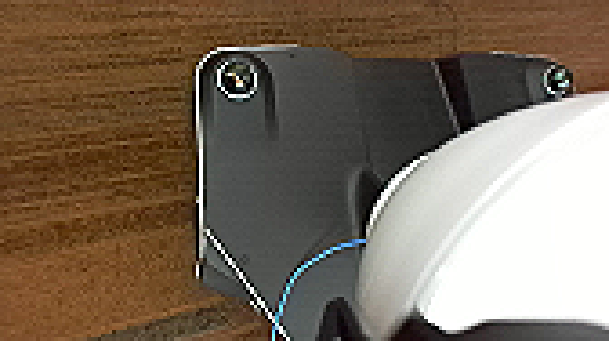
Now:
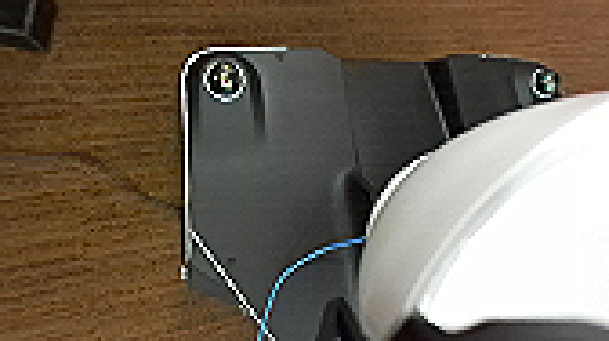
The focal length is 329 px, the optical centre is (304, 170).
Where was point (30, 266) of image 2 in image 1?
[71, 163]
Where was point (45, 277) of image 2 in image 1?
[85, 173]
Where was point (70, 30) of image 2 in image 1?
out of view
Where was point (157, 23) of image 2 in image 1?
out of view
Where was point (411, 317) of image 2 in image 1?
on the gripper
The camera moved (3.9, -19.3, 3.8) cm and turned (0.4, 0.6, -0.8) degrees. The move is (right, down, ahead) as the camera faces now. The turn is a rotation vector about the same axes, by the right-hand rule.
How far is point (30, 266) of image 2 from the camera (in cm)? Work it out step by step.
Match in image 1: (71, 163)
Lens distortion: small
Corrected for the turn = (71, 163) rotated by (-0.4, -0.6, 0.8) degrees = (66, 162)
Shift in y = 162 - 266 = -104 px
Pixels from centre = 162 - 170 = -8 px
Depth = (focal length * move down - pixels from centre * move ahead) / shift = (329 * (-19.3) - (-8) * 3.8) / (-104) = (-6349.7 - (-30.4)) / (-104) = -6319.3 / (-104) = 60.8 cm
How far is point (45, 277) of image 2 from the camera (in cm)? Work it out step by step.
Match in image 1: (85, 173)
Lens distortion: small
Corrected for the turn = (85, 173) rotated by (-0.4, -0.6, 0.8) degrees = (80, 172)
Shift in y = 172 - 277 = -105 px
Pixels from centre = 172 - 170 = 2 px
Depth = (focal length * move down - pixels from centre * move ahead) / shift = (329 * (-19.3) - 2 * 3.8) / (-105) = (-6349.7 - 7.6) / (-105) = -6357.3 / (-105) = 60.5 cm
